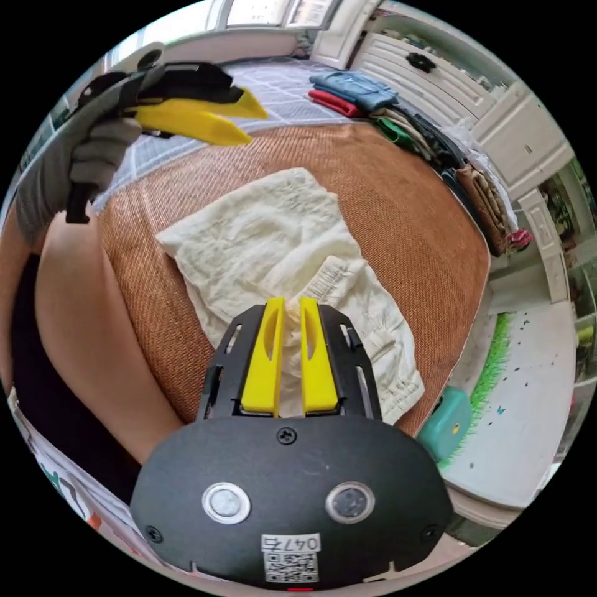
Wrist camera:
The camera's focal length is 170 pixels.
Which of the spot at pixel [266, 208] and the spot at pixel [424, 168] is at the greater distance from the camera? Use a full sentence. Answer: In this photo, of the spot at pixel [266, 208] and the spot at pixel [424, 168], the more distant one is the spot at pixel [424, 168].
Looking at this photo, what's the depth of the spot at pixel [379, 296]? In metres, please. Use a full sentence. Answer: The z-distance from the camera to the spot at pixel [379, 296] is 0.211 meters.
Report the depth value at the spot at pixel [323, 272]. In metres, please. Use a full sentence. Answer: The z-distance from the camera to the spot at pixel [323, 272] is 0.188 meters.
Camera-to-spot at pixel [413, 358] range? In metres, please. Use a full sentence. Answer: The depth of the spot at pixel [413, 358] is 0.185 meters.
What is the Euclidean distance between the spot at pixel [379, 296] and the spot at pixel [424, 168]? In metres, please. Use a full sentence. Answer: distance from the spot at pixel [379, 296] to the spot at pixel [424, 168] is roughly 0.542 meters
